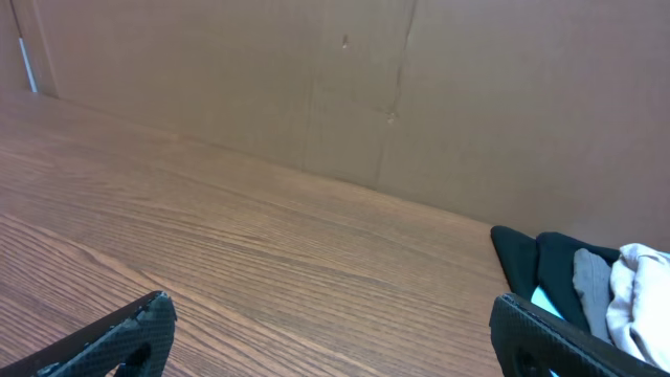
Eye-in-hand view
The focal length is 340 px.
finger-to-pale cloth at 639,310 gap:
16 inches
